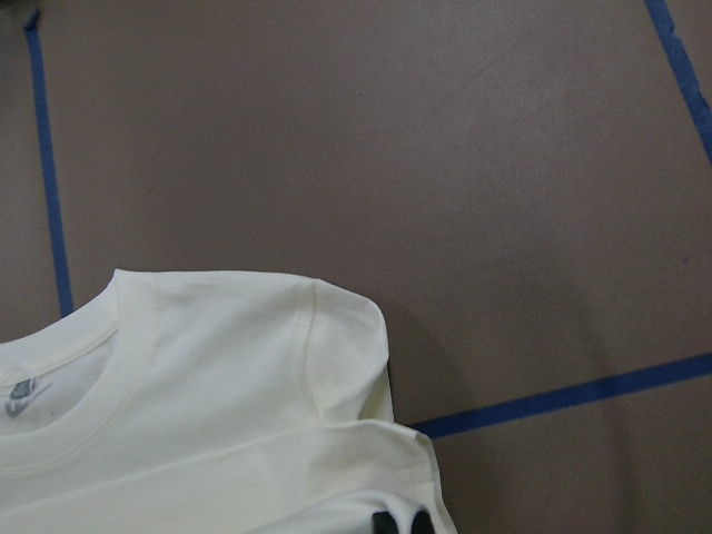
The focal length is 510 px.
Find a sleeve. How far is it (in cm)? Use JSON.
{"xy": [347, 344], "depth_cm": 29.3}
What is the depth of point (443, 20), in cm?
31.9
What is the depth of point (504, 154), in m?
0.297
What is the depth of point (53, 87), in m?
0.374
